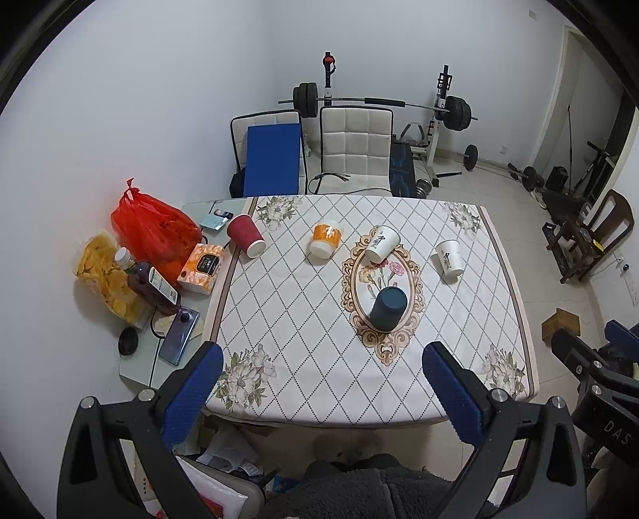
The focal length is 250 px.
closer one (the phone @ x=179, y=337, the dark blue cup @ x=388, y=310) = dark blue cup
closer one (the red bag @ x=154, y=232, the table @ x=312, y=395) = table
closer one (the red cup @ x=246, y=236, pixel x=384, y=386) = pixel x=384, y=386
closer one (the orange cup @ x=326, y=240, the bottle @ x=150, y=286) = bottle
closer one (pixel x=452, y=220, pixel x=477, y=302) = pixel x=477, y=302
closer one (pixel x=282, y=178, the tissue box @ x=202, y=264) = tissue box @ x=202, y=264
